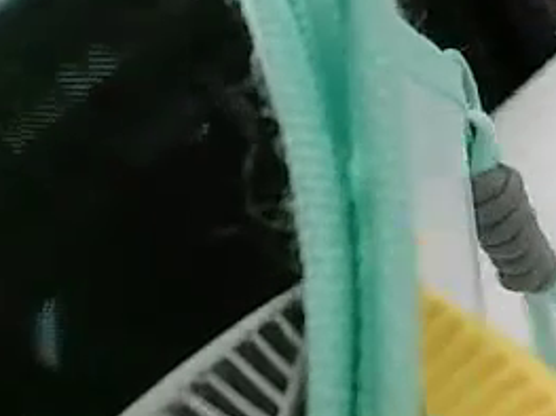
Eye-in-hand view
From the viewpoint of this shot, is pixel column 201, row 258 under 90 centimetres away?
Yep
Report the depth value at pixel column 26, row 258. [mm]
Relative to the camera, pixel column 26, row 258 sits at a depth of 559 millimetres.
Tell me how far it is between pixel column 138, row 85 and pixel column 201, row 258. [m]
In the real scene, pixel column 138, row 85 and pixel column 201, row 258 are separated by 0.131 metres, point to point.
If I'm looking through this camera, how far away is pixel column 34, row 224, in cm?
The camera is separated from pixel column 34, row 224 by 54.9 centimetres.
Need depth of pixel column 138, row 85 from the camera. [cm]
The depth of pixel column 138, row 85 is 52.6 centimetres.
